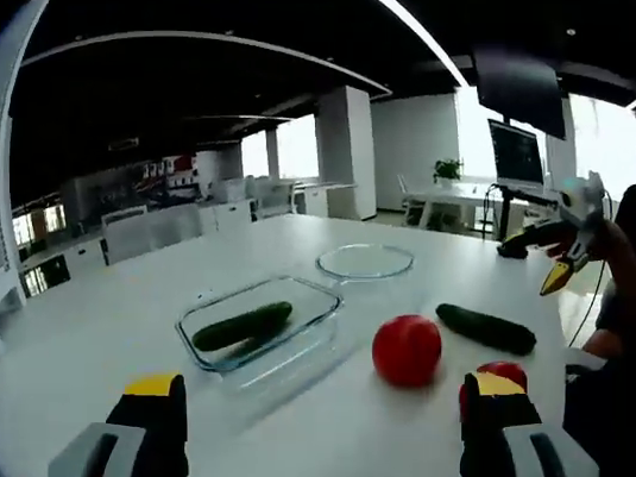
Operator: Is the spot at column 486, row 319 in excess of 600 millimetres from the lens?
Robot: Nope.
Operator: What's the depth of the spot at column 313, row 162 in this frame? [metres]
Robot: 5.657 metres.
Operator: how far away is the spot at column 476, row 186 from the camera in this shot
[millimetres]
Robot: 2497 millimetres.
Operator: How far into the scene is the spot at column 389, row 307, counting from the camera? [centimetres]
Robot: 37.8 centimetres.
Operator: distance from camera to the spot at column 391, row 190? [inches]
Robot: 196.6 inches.
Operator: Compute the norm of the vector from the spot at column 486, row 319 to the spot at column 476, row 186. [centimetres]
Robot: 286.6 centimetres.
